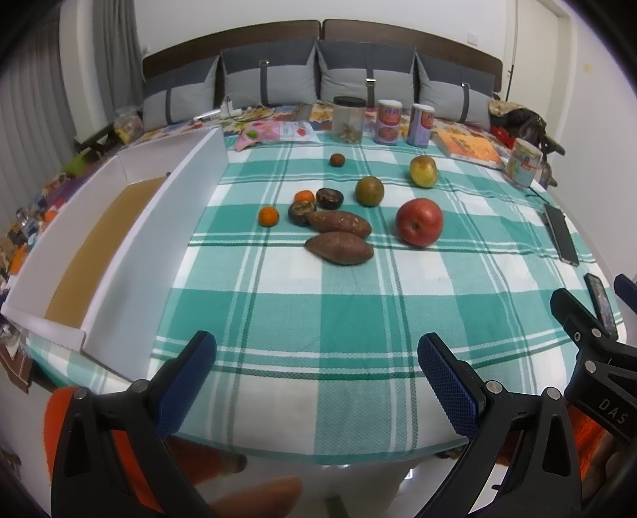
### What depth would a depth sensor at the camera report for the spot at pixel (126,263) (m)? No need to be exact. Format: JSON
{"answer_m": 0.20}

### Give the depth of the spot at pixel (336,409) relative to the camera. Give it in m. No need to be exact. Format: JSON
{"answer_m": 0.20}

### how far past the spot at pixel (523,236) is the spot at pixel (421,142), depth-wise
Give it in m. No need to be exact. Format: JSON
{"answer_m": 0.23}

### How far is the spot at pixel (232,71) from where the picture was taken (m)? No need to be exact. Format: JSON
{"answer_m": 1.04}

